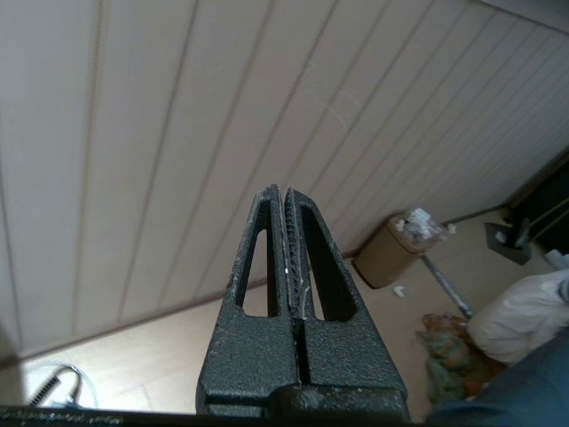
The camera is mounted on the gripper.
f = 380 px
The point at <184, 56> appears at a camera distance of 52.0 cm.
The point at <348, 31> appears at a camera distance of 65.7 cm.
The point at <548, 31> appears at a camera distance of 103.9 cm.
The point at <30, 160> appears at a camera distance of 51.0 cm.
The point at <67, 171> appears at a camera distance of 56.1 cm.
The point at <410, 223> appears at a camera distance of 151.5 cm.
